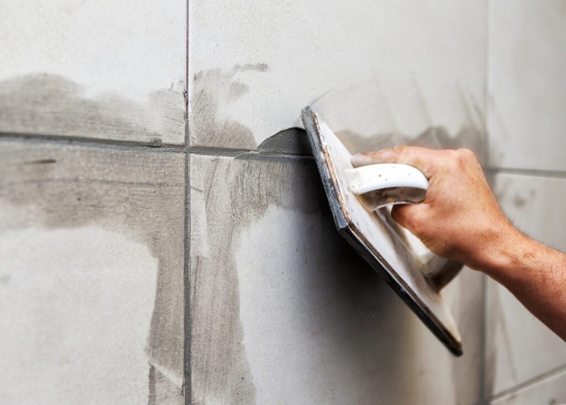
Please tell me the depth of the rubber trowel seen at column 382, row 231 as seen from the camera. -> approximately 61.6 cm
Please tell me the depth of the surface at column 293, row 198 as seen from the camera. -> approximately 63.6 cm
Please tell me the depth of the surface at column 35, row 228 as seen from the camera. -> approximately 49.2 cm
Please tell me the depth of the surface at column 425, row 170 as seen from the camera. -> approximately 62.2 cm
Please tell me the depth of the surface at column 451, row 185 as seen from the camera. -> approximately 61.9 cm
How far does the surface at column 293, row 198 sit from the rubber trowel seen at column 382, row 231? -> approximately 8.6 cm
